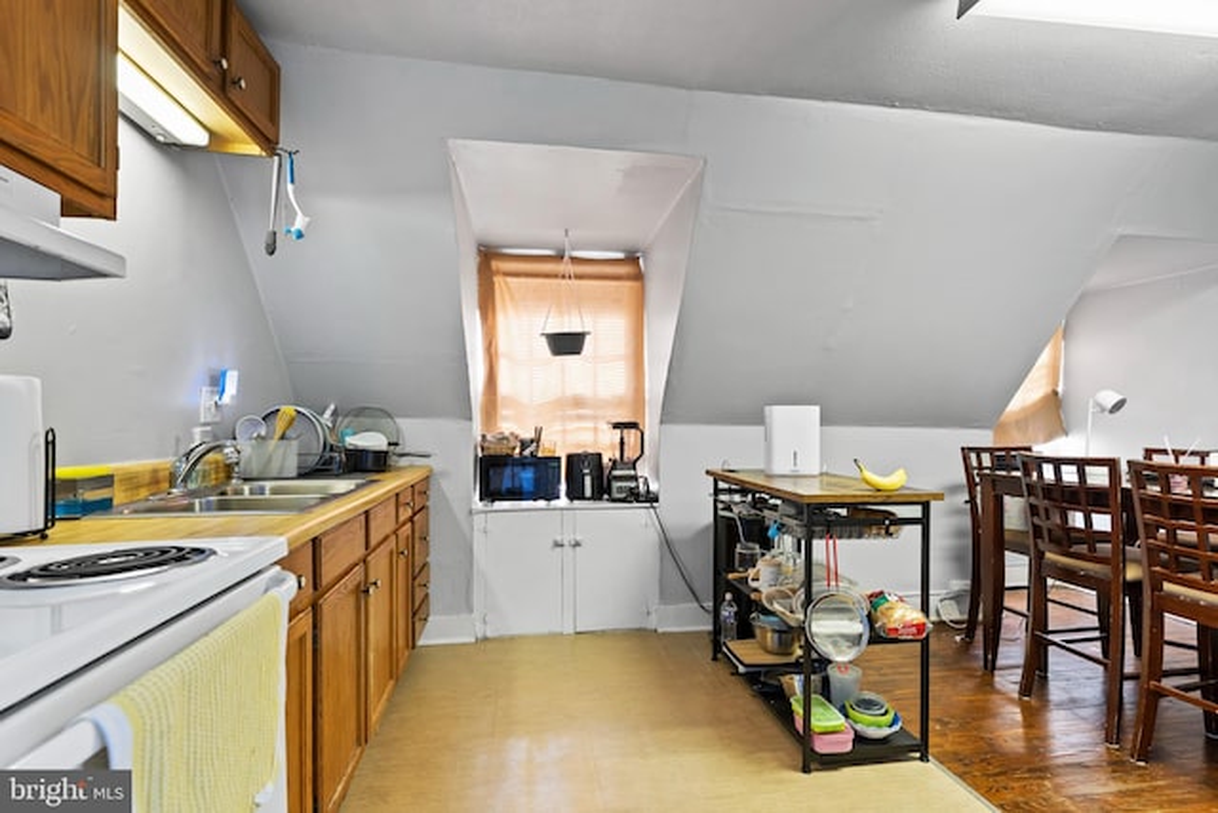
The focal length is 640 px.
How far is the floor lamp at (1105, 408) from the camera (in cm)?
336.9
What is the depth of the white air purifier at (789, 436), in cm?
268.4
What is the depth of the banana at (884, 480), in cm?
211.2
